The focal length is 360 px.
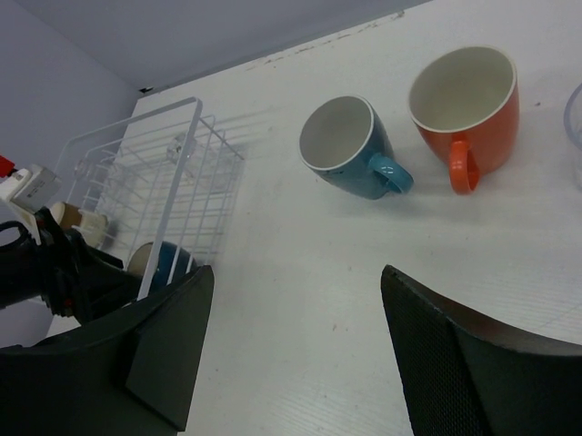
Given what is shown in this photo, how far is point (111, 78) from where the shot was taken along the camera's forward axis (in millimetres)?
825

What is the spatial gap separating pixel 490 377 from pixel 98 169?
90.5cm

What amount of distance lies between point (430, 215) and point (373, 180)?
0.229ft

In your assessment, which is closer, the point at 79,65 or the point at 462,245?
the point at 462,245

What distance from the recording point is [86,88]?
0.785 metres

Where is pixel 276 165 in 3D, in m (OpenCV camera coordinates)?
(-0.030, -0.081, 0.504)

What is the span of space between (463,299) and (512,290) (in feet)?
0.130

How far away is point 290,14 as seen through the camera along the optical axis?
1.911 feet

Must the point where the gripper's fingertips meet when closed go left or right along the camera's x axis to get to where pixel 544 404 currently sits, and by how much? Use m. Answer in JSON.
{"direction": "right", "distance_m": 0.039}

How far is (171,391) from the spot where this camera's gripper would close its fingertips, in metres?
0.066

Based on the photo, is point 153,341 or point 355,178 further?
point 355,178

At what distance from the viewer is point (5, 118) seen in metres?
0.673

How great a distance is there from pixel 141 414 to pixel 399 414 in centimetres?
28.8

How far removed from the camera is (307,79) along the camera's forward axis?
1.749 ft

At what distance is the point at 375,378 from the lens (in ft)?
1.093

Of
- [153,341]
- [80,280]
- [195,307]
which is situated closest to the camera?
[153,341]

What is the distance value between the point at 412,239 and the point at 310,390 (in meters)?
0.185

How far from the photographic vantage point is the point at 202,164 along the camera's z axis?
0.600 metres

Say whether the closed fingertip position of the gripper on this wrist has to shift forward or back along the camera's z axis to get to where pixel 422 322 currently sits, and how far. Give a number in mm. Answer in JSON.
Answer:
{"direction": "back", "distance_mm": 47}

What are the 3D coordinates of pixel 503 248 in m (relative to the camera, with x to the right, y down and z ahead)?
(0.180, 0.022, 0.311)

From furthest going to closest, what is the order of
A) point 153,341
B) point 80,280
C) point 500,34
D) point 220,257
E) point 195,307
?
1. point 220,257
2. point 500,34
3. point 80,280
4. point 195,307
5. point 153,341

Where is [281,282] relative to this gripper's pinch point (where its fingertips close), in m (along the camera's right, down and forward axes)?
(-0.019, 0.053, 0.281)

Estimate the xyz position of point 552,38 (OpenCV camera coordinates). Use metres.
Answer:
(0.252, -0.184, 0.351)

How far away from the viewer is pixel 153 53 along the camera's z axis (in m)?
0.752

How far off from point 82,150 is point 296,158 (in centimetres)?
56.3

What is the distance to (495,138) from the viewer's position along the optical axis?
0.271 metres
